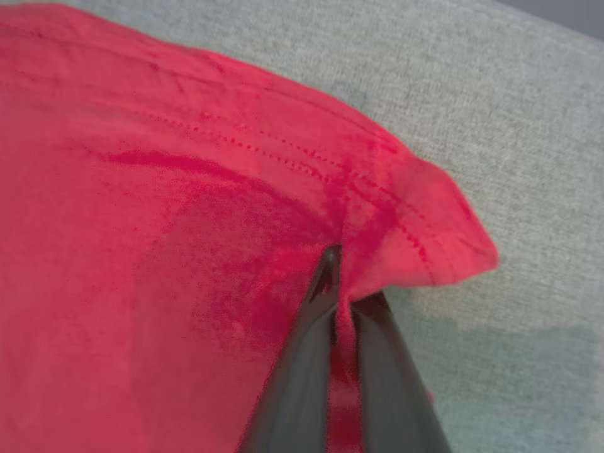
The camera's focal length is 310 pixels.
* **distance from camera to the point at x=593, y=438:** 9 cm
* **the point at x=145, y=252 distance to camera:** 10 cm
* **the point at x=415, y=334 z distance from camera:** 9 cm
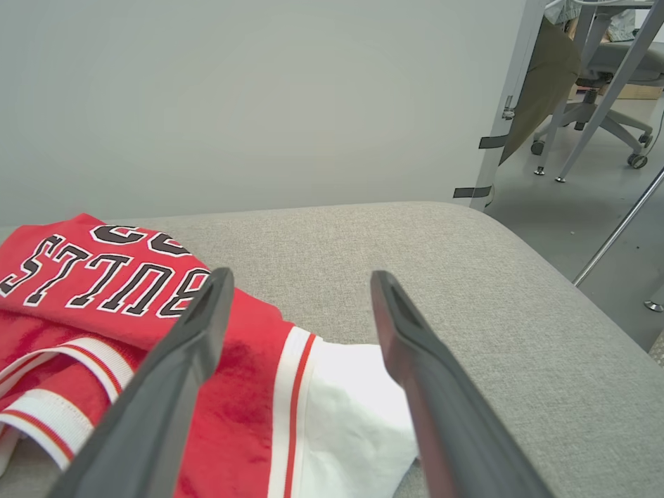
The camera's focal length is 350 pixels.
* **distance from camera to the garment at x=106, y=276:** 23 cm
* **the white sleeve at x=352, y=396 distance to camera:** 18 cm
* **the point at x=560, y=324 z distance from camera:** 30 cm
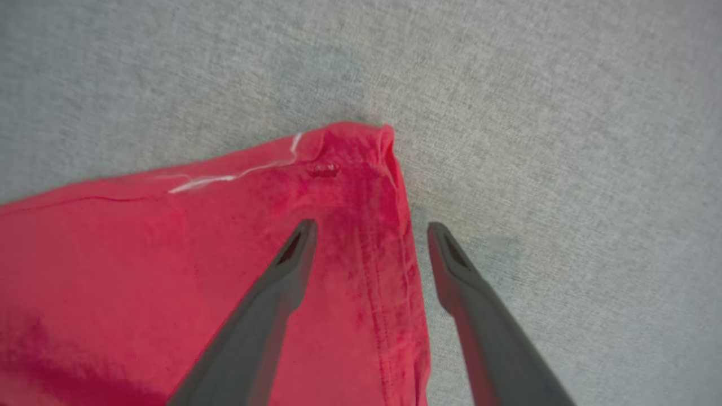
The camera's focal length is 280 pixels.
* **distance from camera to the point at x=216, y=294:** 12 cm
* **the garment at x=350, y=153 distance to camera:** 11 cm
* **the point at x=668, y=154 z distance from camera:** 13 cm
